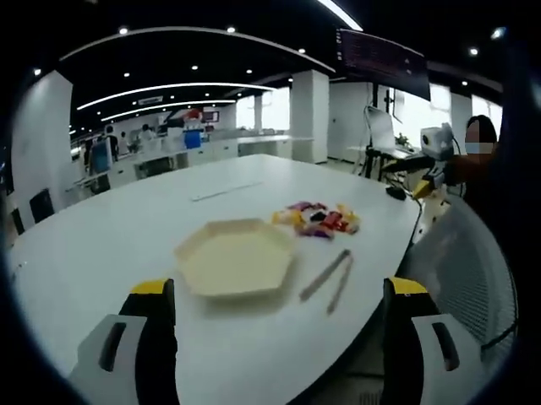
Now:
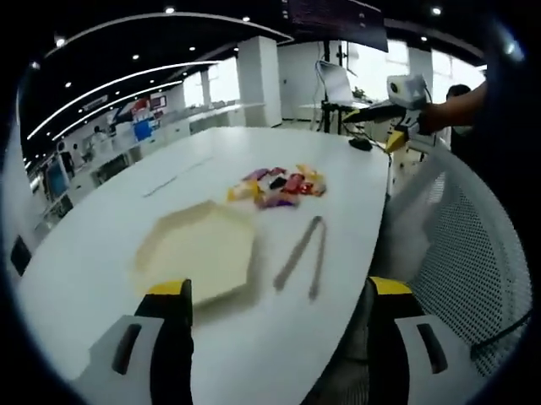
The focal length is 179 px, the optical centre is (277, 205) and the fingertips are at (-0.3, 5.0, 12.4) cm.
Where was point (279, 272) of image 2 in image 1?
[306, 287]
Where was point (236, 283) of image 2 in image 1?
[268, 285]
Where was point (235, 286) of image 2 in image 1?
[267, 288]
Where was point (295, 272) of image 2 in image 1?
[320, 290]
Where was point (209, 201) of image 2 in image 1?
[257, 218]
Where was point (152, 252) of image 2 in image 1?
[197, 248]
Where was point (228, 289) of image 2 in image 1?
[260, 289]
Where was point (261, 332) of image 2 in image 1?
[280, 331]
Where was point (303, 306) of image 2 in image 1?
[320, 318]
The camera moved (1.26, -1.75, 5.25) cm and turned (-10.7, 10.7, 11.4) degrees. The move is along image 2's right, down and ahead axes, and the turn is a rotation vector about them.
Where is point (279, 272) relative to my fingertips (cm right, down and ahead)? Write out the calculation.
In image 1: (306, 287)
Lens distortion: too large to triangulate
Estimated depth: about 22.8 cm
Right of the camera: about 0.2 cm
Down from the camera: about 8.9 cm
From the fingertips = (right, down, depth) - fingertips = (0.2, 8.9, 22.8) - (-0.3, 5.0, 12.4) = (0.5, 3.9, 10.4) cm
If I closed now, would that point be between the fingertips? no
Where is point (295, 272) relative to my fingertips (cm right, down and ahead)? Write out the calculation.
In image 1: (320, 290)
Lens distortion: too large to triangulate
Estimated depth: about 22.6 cm
Right of the camera: about 2.4 cm
Down from the camera: about 8.9 cm
From the fingertips = (right, down, depth) - fingertips = (2.4, 8.9, 22.6) - (-0.3, 5.0, 12.4) = (2.7, 3.9, 10.2) cm
If I closed now, would that point be between the fingertips? no
